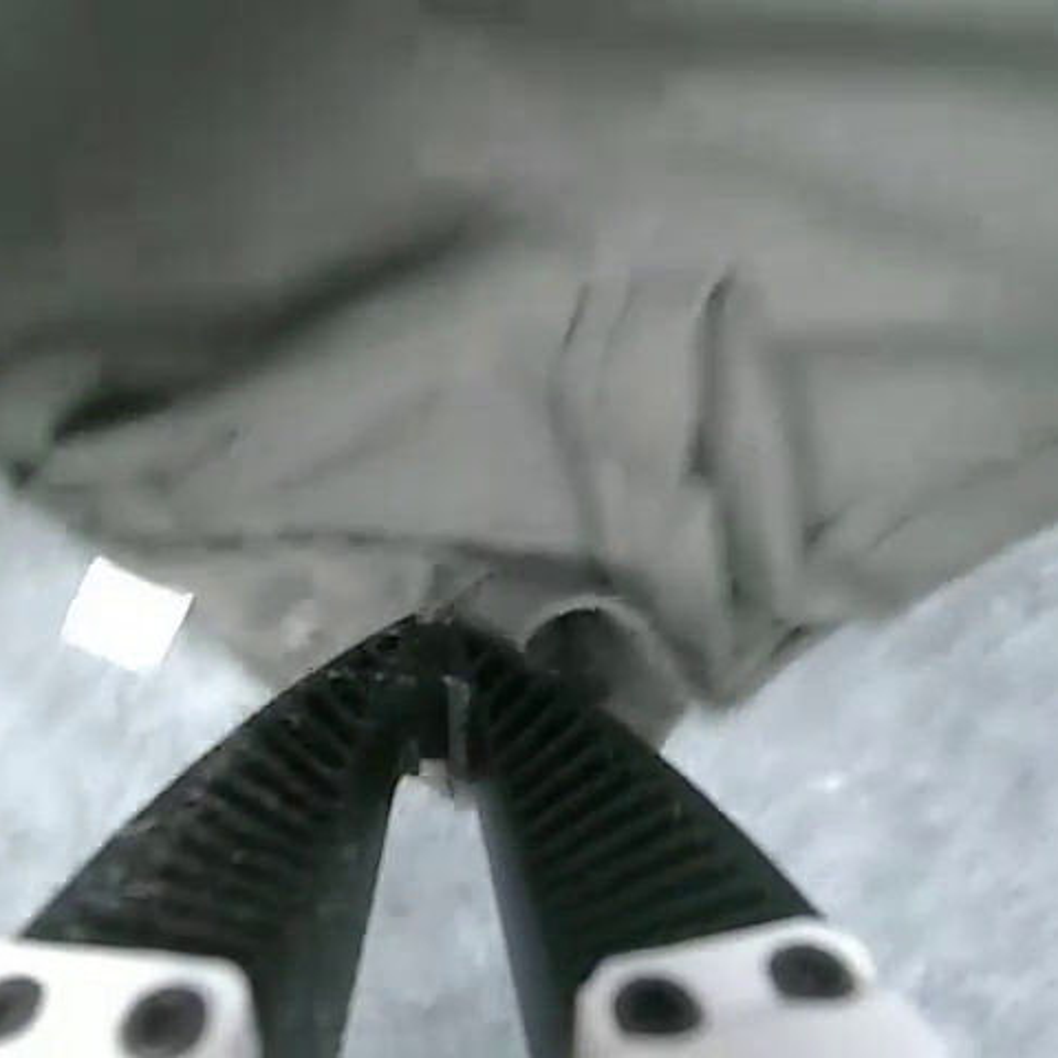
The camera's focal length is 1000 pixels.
The physical width of the small white tag comes out to 1.8 cm.
Going straight from the shirt at column 547, row 422 to the small white tag at column 124, row 616 covers 8.4 cm.
The camera sees the shirt at a depth of 15.6 cm.
